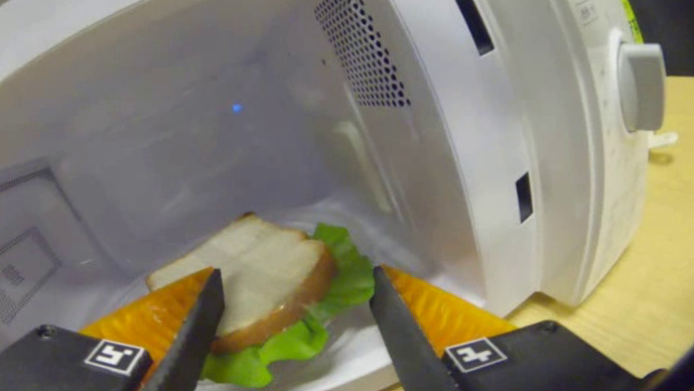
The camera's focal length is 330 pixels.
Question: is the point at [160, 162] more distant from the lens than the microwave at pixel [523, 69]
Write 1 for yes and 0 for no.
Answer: 1

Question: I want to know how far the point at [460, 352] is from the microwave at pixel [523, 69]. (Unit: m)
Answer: 0.105m

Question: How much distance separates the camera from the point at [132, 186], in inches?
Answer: 10.7in

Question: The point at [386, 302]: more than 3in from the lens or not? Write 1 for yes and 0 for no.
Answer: 1

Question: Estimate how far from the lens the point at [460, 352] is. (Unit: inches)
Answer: 3.1in

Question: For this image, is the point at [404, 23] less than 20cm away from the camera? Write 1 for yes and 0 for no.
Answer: 1

